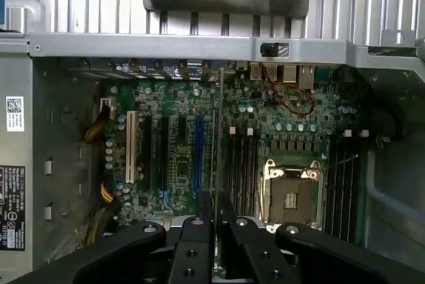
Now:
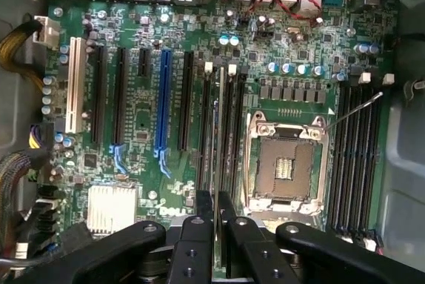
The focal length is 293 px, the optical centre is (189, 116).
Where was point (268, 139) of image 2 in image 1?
[278, 179]
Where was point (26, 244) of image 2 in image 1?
hidden
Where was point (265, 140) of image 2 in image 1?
[275, 180]
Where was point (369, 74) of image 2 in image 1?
[350, 131]
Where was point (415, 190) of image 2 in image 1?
[386, 216]
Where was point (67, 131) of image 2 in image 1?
[126, 182]
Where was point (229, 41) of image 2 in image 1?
[246, 109]
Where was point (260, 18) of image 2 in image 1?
[268, 91]
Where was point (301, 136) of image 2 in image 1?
[302, 176]
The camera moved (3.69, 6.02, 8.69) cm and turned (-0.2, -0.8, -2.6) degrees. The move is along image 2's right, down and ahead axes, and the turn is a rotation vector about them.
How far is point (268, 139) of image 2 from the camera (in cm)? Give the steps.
Match in image 1: (278, 179)
Lens distortion: small
With the camera's turn undone = (278, 179) rotated by (0.2, 0.8, 2.6) degrees = (279, 182)
Parallax in y = 182 - 139 = 43 px
Pixels from centre = 182 - 116 = 66 px
Depth = (focal length × move down - pixels from centre × move ahead) / parallax = (293 × 6.02 - 66 × 8.69) / 43 = (1763.86 - 573.54) / 43 = 1190.32 / 43 = 27.7 cm
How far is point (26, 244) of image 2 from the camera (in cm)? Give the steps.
Match in image 1: hidden, so can't triangulate
Estimated depth ≈ 23.5 cm
